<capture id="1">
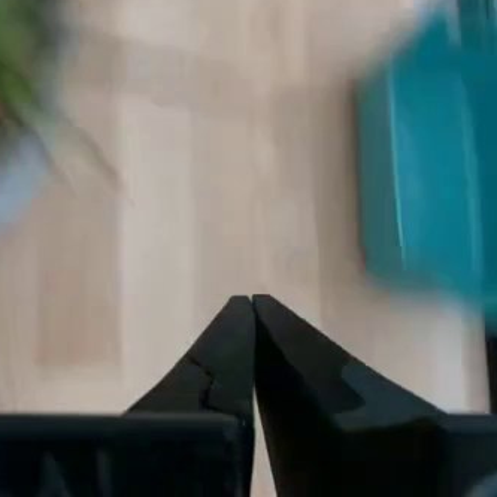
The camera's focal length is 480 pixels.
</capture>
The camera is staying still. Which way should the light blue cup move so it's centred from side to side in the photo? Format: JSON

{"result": "left"}

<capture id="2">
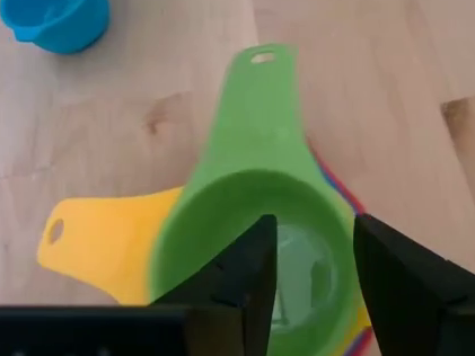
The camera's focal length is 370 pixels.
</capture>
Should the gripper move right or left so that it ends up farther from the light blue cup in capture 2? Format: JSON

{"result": "right"}

